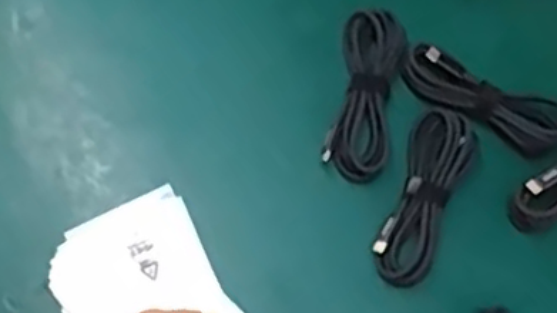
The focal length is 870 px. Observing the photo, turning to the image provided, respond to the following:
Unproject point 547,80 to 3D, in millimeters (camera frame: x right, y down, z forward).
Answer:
(175, -50, 572)

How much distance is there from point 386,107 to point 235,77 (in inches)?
4.00

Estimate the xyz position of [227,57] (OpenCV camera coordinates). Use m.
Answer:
(-0.034, -0.066, 0.581)

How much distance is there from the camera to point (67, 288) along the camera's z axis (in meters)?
0.52

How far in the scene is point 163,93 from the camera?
0.57 metres

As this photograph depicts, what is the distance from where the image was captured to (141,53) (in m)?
0.58

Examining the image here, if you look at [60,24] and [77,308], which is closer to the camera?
[77,308]

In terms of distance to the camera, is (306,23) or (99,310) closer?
(99,310)

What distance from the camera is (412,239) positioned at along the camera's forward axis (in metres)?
0.53

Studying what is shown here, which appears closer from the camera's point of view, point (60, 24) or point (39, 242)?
point (39, 242)

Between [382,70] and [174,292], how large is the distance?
189 millimetres

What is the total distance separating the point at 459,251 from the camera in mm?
537

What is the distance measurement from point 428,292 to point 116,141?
0.710ft

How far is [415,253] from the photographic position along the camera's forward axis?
52.8 centimetres

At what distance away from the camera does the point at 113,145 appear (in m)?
0.55

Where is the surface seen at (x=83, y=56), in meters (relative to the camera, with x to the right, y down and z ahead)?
(-0.130, -0.067, 0.574)

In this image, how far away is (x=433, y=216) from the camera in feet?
1.76

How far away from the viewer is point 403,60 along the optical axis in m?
0.56

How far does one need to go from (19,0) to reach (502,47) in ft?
1.07

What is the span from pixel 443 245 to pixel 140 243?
0.18 m

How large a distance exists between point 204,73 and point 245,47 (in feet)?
0.11
